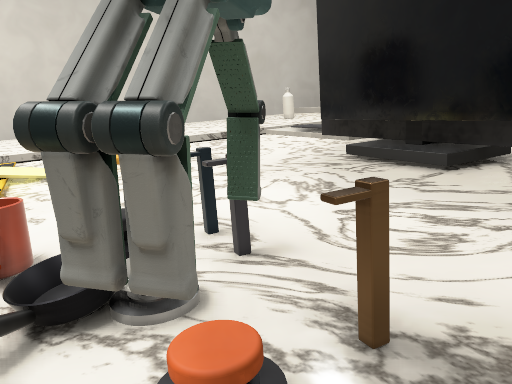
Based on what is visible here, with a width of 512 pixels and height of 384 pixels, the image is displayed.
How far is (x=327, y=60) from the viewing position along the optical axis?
1350 millimetres

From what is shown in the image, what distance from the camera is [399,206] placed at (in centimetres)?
69.5

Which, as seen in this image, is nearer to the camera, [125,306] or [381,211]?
[381,211]

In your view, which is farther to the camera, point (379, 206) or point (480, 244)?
point (480, 244)

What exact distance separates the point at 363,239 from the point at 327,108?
3.757 feet

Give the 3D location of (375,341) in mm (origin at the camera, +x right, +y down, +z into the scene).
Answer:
(90, 113, 312)

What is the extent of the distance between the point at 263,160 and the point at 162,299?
0.975 meters

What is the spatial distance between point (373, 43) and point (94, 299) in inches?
41.16

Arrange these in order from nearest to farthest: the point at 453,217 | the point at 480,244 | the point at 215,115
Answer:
the point at 480,244, the point at 453,217, the point at 215,115

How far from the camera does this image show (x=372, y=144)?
1214 mm

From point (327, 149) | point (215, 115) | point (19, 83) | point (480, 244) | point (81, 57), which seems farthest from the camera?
point (215, 115)

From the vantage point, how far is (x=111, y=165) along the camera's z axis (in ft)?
0.565

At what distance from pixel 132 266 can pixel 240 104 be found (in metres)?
0.188

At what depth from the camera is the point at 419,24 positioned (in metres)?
1.014

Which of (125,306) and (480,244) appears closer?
(125,306)

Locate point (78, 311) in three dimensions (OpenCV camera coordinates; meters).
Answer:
(-0.163, 0.110, 0.380)

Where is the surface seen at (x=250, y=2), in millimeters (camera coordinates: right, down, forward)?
(-3, -110, 240)

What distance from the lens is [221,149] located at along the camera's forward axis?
5.729ft

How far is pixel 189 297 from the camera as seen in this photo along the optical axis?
0.171 meters

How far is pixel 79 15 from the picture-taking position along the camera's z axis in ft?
13.617

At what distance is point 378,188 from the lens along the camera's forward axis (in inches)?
11.37

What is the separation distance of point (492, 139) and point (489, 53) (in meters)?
0.191

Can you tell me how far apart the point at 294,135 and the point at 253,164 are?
178.1cm
